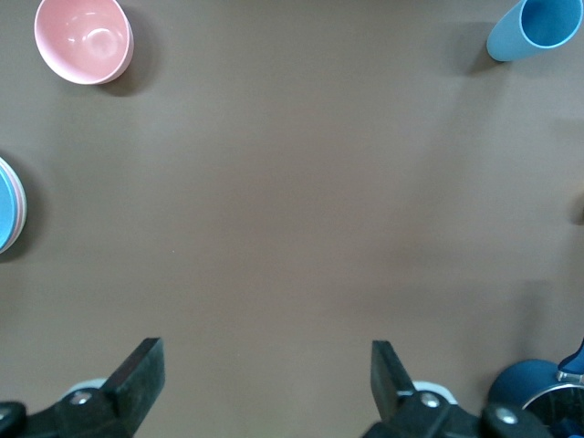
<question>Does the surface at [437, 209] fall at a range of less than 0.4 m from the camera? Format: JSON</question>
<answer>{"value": false}</answer>
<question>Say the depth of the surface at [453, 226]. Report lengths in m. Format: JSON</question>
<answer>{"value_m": 0.590}</answer>
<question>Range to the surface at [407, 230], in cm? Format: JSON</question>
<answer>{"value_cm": 59.2}</answer>
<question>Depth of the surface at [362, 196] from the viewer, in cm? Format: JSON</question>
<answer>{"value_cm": 58.4}</answer>
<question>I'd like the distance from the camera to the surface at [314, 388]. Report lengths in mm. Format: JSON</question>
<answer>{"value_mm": 641}</answer>
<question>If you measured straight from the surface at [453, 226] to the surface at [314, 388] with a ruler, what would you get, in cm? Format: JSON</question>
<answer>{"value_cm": 37.8}</answer>
